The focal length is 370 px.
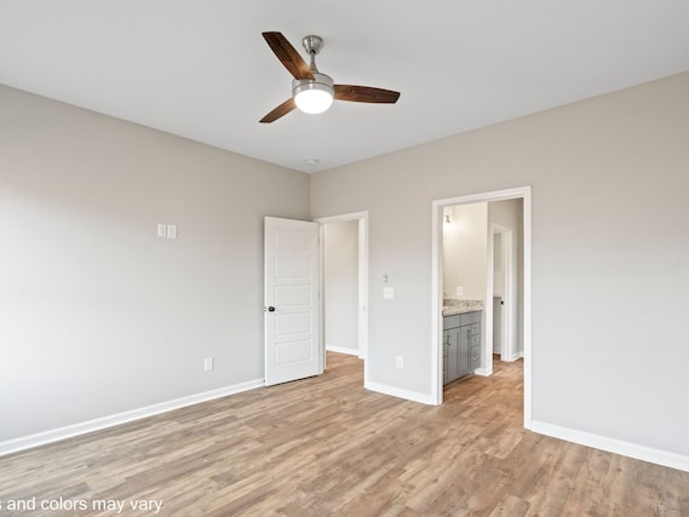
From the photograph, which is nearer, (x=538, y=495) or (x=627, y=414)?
(x=538, y=495)

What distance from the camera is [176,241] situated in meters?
3.75

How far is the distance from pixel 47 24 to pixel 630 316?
14.1ft

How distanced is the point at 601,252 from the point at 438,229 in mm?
1450

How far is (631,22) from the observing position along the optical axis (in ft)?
6.90

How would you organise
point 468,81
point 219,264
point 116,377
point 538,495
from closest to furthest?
point 538,495
point 468,81
point 116,377
point 219,264

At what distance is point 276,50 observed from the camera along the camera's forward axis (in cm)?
182

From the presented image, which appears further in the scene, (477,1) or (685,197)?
(685,197)

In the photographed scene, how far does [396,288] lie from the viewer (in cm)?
421

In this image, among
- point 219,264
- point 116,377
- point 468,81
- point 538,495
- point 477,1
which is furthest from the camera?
point 219,264

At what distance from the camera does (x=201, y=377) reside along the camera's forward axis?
3933mm

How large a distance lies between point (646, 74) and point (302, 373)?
4421 mm

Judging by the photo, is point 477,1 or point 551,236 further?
point 551,236

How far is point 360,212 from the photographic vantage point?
457 centimetres

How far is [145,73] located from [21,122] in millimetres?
1163

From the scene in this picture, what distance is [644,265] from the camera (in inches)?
109

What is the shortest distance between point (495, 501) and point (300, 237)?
11.3 ft

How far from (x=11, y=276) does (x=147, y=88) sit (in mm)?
1777

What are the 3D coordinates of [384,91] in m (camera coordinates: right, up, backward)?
(0.24, 0.99, -2.19)

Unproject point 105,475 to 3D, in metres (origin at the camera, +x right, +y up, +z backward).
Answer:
(-1.62, -1.47, -2.48)

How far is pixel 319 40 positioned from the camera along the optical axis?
2217 mm

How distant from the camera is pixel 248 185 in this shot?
174 inches

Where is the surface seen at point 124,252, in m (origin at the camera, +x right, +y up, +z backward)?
(-2.04, 0.06, -3.38)
